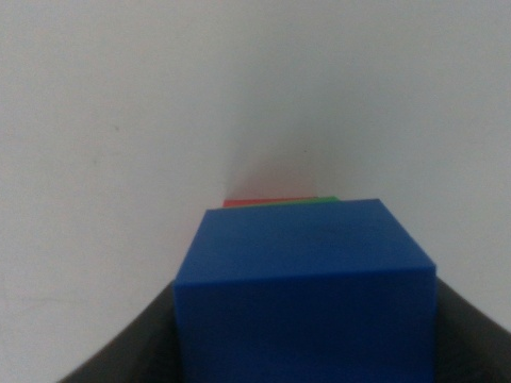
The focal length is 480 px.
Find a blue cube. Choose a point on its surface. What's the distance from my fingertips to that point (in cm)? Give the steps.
Where the fingertips would meet: pixel (309, 316), depth ≈ 11.9 cm
Blue cube: pixel (305, 285), depth ≈ 9.9 cm
Ahead = object depth − fingertip depth = 9.9 − 11.9 = -2.0 cm
Right of the fingertips ≈ -0.2 cm
Down from the fingertips ≈ -1.2 cm
Straight-line distance = √(ahead² + right² + down²) = √((-2.0)² + (-0.2)² + (-1.2)²) = 2.3 cm
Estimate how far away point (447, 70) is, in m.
0.26
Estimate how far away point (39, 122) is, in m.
0.23
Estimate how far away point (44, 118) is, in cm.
23.2
